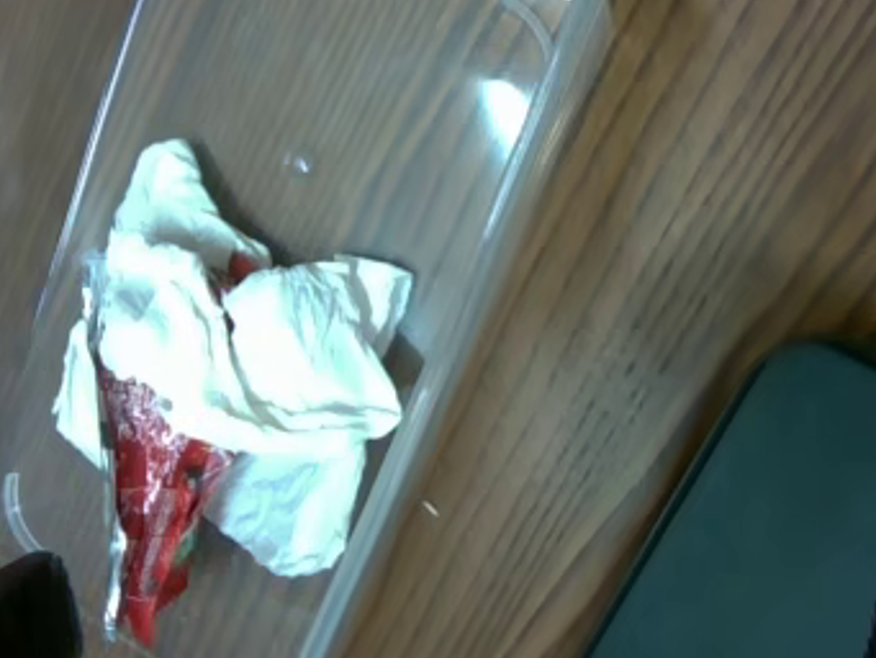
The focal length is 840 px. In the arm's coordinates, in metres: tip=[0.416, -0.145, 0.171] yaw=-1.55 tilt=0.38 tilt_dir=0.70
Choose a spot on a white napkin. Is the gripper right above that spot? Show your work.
White napkin: at (276, 389)
Spot straight below the gripper: (610, 333)
Offset right in the image ≈ -0.099 m
Offset up in the image ≈ -0.017 m
Image right, in the arm's axes = (cos(yaw), sin(yaw)) = (cos(-1.55), sin(-1.55)) = (0.021, -1.000)
Image up, in the arm's axes = (-sin(yaw), cos(yaw)) = (1.000, 0.021)
Move = offset right × image right + offset up × image up = -0.099 × (0.021, -1.000) + (-0.017) × (1.000, 0.021) = (-0.019, 0.099) m
Target = tip + move = (0.416, -0.145) + (-0.019, 0.099) = (0.397, -0.046) m
Distance to move = √((-0.019)² + 0.099²) = 0.101 m
Lined up (within 0.02 m)? 0.101 ≥ 0.02, so no
